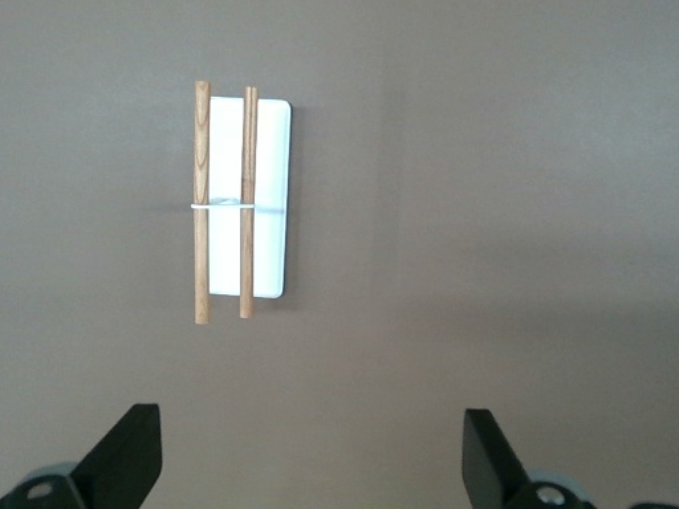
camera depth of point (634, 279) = 62.2 cm
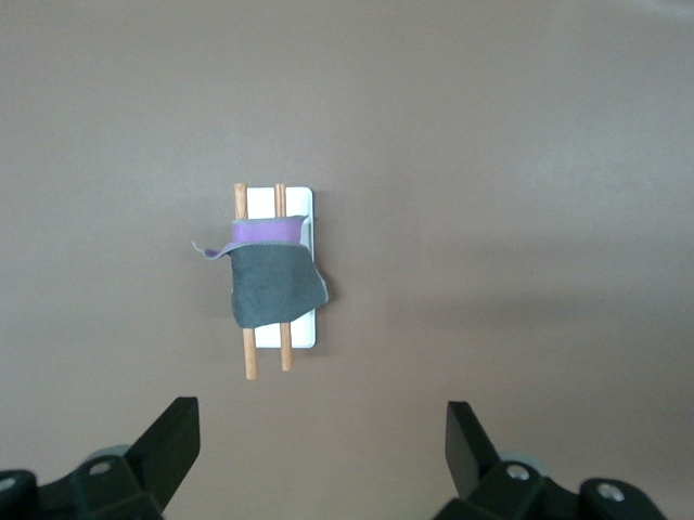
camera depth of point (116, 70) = 60.6 cm
